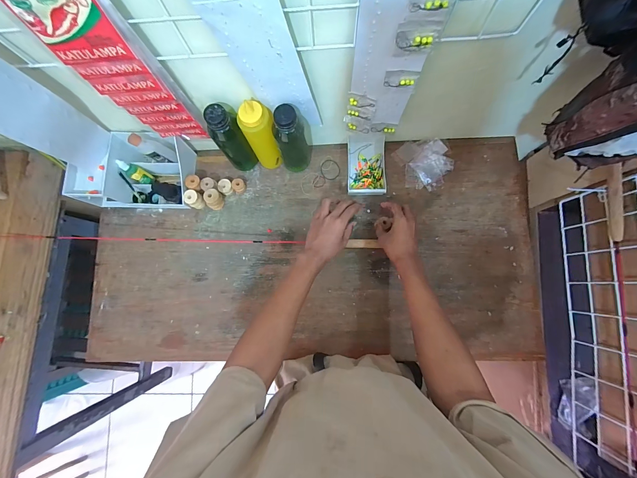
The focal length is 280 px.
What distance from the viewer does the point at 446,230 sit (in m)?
0.63

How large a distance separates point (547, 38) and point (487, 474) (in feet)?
1.76

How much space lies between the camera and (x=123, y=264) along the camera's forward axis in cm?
64.7

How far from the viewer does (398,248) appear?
51.4 cm

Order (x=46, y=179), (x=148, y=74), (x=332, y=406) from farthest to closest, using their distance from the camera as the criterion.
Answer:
1. (x=46, y=179)
2. (x=148, y=74)
3. (x=332, y=406)

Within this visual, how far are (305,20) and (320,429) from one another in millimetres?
485

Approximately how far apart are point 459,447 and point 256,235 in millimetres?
516

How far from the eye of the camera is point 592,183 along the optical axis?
0.54m

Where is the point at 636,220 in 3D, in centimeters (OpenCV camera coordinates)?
(52.3, -3.1, 46.6)

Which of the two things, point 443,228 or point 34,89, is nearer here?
point 34,89

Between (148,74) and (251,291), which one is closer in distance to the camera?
(148,74)

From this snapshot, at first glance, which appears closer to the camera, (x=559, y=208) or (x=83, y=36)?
(x=83, y=36)

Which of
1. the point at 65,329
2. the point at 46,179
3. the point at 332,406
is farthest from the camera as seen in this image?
the point at 65,329

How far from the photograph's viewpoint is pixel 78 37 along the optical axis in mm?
334

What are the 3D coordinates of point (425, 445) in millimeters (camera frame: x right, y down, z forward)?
(98, 189, 254)

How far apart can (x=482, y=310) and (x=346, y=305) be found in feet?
0.95

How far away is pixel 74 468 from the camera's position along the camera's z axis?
121.6 centimetres

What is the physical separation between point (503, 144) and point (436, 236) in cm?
26.0

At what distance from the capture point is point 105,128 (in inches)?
22.51

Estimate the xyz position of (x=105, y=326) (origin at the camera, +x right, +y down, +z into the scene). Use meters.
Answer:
(-0.488, 0.200, 0.627)

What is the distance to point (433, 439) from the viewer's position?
26.2 centimetres

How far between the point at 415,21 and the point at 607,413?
70.6 centimetres

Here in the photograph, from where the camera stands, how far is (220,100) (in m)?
0.51
